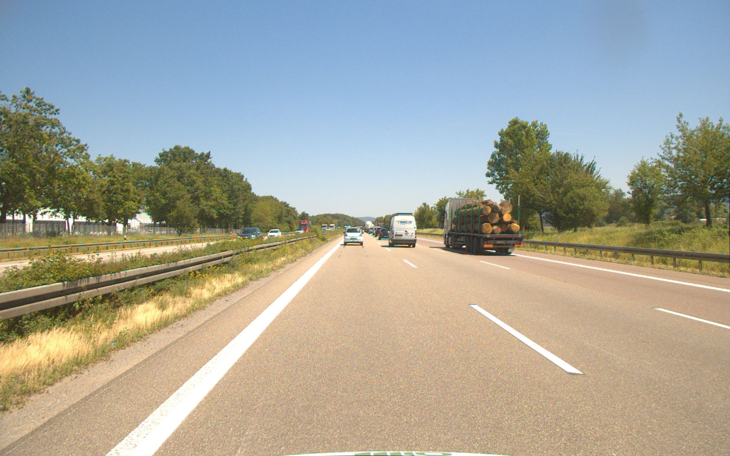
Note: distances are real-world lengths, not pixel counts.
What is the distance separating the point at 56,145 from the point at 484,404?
246 feet

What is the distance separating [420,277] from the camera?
19.0m

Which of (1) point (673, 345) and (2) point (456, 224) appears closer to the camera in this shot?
(1) point (673, 345)

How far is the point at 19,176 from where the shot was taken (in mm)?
65207

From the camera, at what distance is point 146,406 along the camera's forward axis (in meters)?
5.26

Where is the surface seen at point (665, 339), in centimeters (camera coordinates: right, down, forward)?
(424, 158, 882)

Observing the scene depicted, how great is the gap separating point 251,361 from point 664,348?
536 centimetres

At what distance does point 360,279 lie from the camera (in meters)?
18.2

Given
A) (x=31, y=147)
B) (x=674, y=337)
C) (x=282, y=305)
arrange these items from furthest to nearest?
1. (x=31, y=147)
2. (x=282, y=305)
3. (x=674, y=337)

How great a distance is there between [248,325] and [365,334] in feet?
6.68

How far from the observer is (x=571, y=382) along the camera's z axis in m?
6.15

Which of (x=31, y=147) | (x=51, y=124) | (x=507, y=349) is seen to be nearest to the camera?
(x=507, y=349)

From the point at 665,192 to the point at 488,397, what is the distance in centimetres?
3553

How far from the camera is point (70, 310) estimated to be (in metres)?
8.77

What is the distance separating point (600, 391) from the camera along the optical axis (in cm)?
586

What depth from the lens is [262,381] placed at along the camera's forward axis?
6.11m

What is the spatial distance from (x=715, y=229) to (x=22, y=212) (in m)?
72.8

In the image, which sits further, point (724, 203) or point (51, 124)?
point (51, 124)

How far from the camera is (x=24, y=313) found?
23.9 ft

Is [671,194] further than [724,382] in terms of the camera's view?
Yes

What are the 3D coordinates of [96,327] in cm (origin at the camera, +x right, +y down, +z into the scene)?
(-372, 133, 833)

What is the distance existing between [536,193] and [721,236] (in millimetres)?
28546

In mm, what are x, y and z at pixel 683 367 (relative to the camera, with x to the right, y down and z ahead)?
(3511, 1536, 6892)
